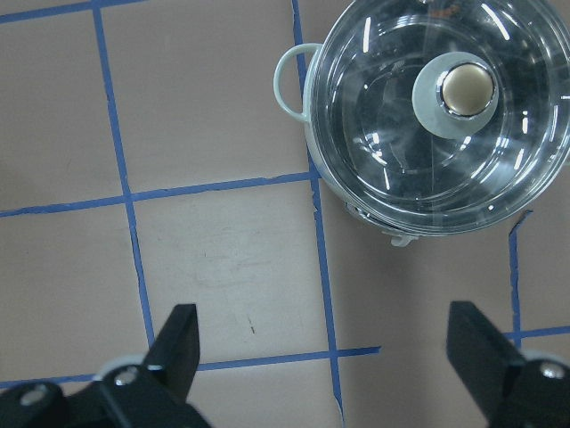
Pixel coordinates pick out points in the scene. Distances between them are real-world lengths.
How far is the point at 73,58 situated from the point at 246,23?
219 mm

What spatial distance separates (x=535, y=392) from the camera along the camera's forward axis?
3.45 inches

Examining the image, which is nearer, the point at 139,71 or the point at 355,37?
the point at 355,37

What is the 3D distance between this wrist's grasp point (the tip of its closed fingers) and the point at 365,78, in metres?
0.33

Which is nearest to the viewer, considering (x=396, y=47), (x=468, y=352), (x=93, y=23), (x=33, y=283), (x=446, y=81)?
(x=468, y=352)

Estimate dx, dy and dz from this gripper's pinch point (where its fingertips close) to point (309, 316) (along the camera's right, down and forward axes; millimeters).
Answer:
(11, 98, 390)

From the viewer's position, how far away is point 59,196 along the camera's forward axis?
1.765 ft

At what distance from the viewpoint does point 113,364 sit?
566mm

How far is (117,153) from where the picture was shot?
0.53m

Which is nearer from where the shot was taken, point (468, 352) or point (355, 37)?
point (468, 352)

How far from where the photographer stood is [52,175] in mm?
535

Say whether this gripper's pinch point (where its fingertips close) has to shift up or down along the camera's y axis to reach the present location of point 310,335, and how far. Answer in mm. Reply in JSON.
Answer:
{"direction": "down", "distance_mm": 124}

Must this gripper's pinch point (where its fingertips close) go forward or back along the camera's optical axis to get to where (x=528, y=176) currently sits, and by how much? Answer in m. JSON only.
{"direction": "forward", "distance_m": 0.236}

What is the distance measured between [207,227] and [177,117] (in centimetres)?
14.4

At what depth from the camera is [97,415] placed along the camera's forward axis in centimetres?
9.4

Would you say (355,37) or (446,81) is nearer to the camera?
(446,81)

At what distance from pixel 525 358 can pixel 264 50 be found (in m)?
0.47

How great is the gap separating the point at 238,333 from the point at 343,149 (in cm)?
29.1

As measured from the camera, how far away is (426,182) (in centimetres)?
45.8

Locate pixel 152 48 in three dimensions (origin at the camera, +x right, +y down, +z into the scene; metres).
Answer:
(-0.171, -0.201, 0.511)

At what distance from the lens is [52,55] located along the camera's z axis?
1.692 feet

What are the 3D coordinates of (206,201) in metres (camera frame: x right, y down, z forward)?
(-0.110, -0.015, 0.533)

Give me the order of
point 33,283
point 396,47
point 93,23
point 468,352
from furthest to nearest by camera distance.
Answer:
1. point 33,283
2. point 93,23
3. point 396,47
4. point 468,352

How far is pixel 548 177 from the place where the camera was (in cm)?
38.4

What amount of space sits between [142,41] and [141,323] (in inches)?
14.22

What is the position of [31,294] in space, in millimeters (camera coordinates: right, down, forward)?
(-349, 110, 556)

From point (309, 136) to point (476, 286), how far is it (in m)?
0.30
